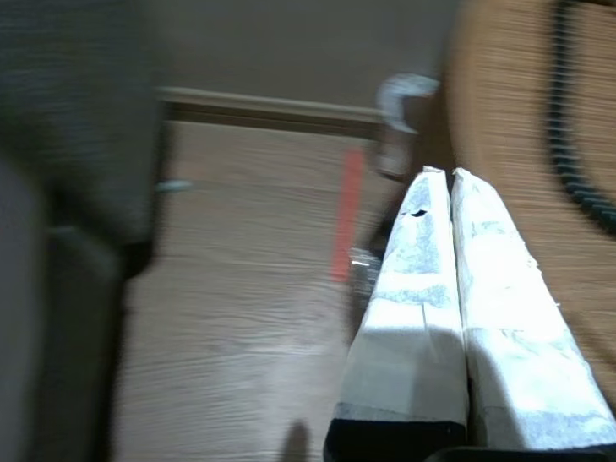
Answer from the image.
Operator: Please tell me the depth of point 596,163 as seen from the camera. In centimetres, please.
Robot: 30.5
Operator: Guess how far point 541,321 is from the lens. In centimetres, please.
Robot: 8.4
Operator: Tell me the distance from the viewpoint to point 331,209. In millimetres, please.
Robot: 970
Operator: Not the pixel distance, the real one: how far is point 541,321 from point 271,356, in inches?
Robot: 31.9
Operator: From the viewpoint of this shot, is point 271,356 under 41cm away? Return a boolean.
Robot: False
